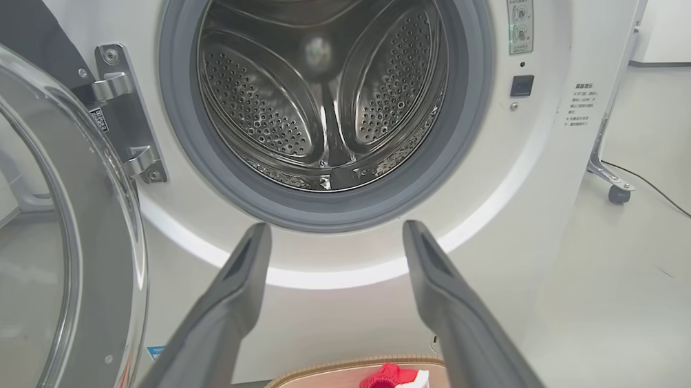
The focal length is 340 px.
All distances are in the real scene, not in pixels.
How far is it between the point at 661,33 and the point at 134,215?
369.9 centimetres

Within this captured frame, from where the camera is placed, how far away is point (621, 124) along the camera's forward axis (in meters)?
1.538

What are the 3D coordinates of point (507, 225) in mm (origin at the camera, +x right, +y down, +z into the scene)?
(191, 38, 410)

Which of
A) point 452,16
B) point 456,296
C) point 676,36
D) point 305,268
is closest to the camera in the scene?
point 456,296

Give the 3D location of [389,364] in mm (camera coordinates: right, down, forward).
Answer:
(49, 189, 388)

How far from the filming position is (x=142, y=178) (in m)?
0.346

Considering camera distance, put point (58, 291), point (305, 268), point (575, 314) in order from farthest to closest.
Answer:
1. point (575, 314)
2. point (305, 268)
3. point (58, 291)

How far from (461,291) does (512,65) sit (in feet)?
1.051

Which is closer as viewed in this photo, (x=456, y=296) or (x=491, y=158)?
(x=456, y=296)

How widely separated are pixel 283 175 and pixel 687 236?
102.6cm

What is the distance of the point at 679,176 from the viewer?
43.62 inches

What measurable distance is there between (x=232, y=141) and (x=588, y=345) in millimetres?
663

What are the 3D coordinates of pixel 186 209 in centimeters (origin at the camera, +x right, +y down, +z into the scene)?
(-17.7, 1.8, 37.6)

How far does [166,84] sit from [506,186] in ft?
1.220

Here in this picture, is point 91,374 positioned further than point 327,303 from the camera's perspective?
No

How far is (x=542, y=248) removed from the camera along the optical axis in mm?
436

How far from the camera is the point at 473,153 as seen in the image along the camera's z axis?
14.81 inches

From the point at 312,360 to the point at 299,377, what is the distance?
93 mm

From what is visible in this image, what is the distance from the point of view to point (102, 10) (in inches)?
10.27

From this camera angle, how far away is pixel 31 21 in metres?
0.193

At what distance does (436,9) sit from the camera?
0.310 m

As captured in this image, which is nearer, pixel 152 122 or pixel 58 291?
pixel 58 291

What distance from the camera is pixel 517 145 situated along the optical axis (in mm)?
373
